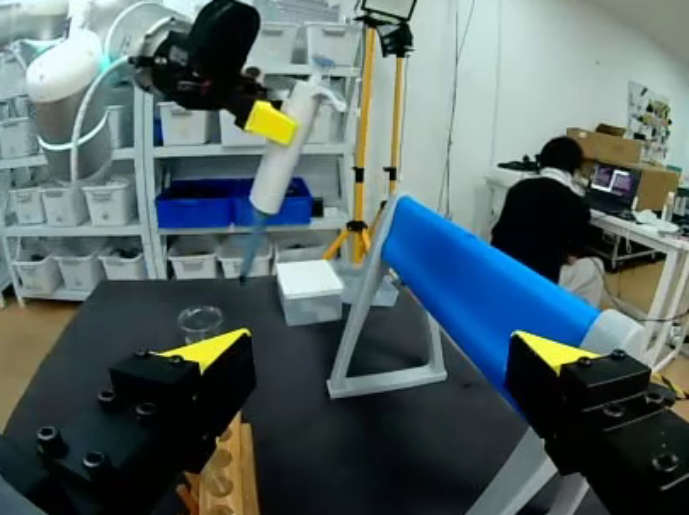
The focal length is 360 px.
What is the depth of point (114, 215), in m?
1.549
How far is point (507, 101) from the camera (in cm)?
276.8
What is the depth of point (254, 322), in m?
0.580
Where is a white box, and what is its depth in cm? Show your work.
Pixel: (310, 288)
Endpoints: (279, 296), (343, 288)
Apparent size = √((343 - 279)² + (296 - 288)²) = 64 px
Actual size ≈ 10.9 cm
Distance from the camera = focal length × actual size / apparent size = 360 × 10.9 / 64 = 61.3 cm
